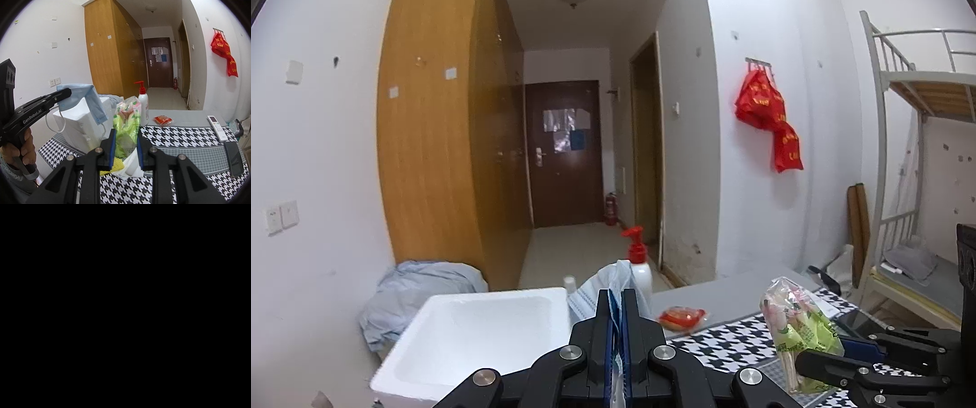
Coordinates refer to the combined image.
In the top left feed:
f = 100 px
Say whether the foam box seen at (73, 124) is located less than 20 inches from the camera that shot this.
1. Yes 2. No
1
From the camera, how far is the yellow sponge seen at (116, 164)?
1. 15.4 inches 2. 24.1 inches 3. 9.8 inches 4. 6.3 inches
3
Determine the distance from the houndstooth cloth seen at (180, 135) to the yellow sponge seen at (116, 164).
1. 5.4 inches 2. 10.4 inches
2
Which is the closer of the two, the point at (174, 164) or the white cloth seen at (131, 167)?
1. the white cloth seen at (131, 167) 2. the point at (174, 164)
2
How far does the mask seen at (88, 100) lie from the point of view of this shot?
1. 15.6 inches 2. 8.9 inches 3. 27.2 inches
2
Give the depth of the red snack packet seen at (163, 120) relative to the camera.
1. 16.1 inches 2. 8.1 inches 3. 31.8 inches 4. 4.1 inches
1
